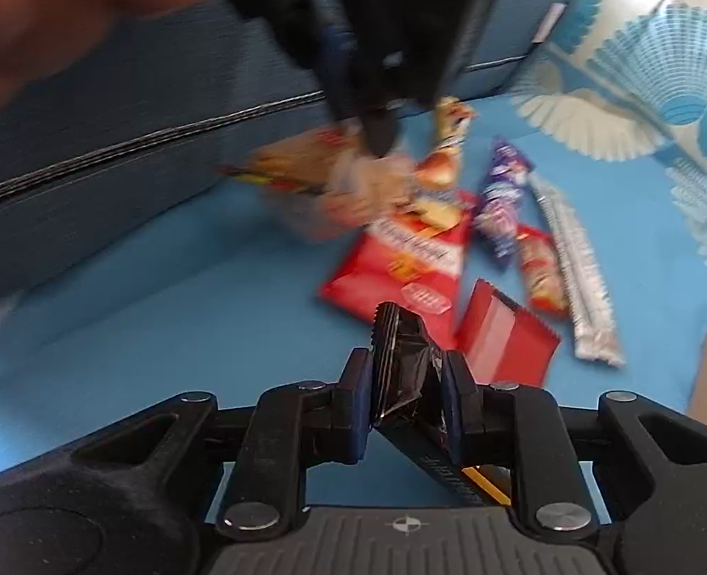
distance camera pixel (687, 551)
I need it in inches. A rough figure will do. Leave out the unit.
2
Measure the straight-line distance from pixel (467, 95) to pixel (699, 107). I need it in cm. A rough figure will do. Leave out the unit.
26
